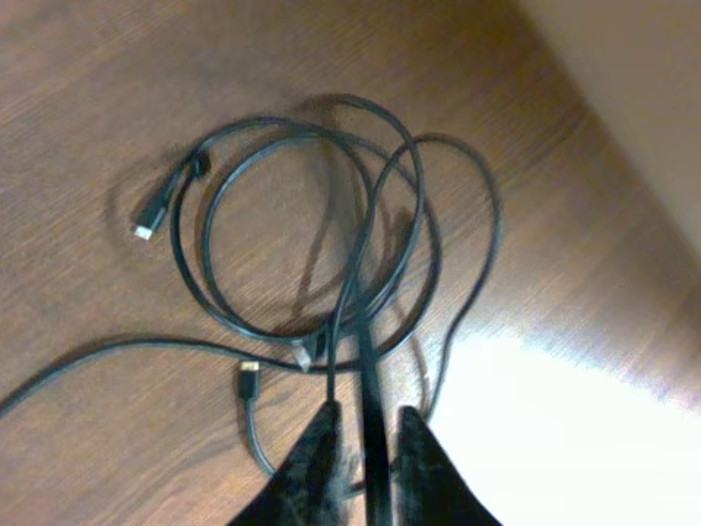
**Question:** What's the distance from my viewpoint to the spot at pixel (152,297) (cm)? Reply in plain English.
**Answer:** In this image, the depth of the spot at pixel (152,297) is roughly 34.8 cm.

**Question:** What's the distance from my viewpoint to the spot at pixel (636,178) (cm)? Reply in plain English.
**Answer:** In this image, the depth of the spot at pixel (636,178) is roughly 44.1 cm.

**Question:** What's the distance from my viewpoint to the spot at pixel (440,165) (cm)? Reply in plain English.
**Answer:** In this image, the depth of the spot at pixel (440,165) is roughly 40.0 cm.

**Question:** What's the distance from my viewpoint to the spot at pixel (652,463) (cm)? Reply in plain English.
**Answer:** In this image, the depth of the spot at pixel (652,463) is roughly 42.5 cm.

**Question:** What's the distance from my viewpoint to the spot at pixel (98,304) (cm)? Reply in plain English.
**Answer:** In this image, the depth of the spot at pixel (98,304) is roughly 34.1 cm.

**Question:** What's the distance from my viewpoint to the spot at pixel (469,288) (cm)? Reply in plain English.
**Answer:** In this image, the depth of the spot at pixel (469,288) is roughly 39.8 cm.

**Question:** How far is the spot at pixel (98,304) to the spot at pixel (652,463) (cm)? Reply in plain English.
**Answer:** Going straight from the spot at pixel (98,304) to the spot at pixel (652,463) covers 49.1 cm.

